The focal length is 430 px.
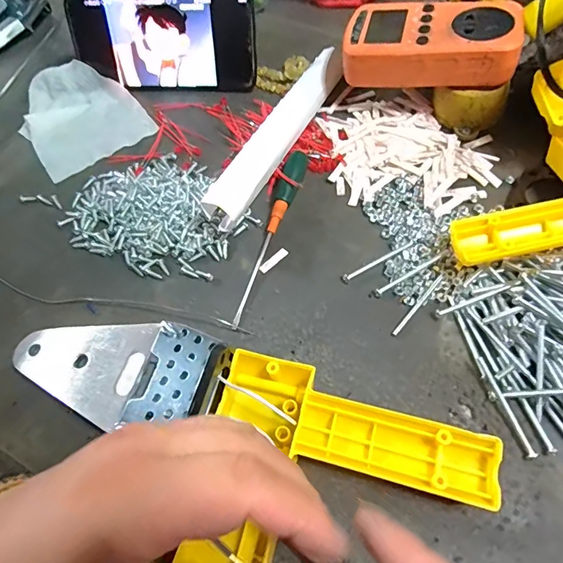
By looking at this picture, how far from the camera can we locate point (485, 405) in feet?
0.821

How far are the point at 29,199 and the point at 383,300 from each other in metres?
0.282

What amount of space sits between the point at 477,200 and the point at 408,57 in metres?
0.119

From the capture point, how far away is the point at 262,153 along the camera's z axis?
0.317 meters

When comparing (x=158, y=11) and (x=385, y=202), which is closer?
(x=385, y=202)

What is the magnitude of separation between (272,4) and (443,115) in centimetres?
25.1

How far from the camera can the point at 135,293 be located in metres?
0.298

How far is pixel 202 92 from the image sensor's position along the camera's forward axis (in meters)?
0.401

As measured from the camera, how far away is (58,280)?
30.7cm

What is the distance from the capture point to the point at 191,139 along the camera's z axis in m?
0.373

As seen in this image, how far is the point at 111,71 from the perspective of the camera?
0.394 metres

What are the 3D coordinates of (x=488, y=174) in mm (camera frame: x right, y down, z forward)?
(160, -83, 335)

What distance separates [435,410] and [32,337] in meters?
0.249

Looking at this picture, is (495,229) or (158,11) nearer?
(495,229)

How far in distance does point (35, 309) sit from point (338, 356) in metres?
0.208

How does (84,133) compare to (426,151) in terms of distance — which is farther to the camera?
(84,133)

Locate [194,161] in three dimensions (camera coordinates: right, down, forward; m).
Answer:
(-0.073, -0.100, 0.355)

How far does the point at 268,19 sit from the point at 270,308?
352mm

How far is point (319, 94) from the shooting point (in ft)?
1.199

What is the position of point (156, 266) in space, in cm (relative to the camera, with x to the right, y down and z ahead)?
(-8.9, -1.1, 30.6)

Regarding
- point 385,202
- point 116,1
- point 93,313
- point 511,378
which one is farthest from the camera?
point 116,1

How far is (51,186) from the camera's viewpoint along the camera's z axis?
1.129 feet

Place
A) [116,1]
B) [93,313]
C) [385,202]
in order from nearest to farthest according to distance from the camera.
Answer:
1. [93,313]
2. [385,202]
3. [116,1]
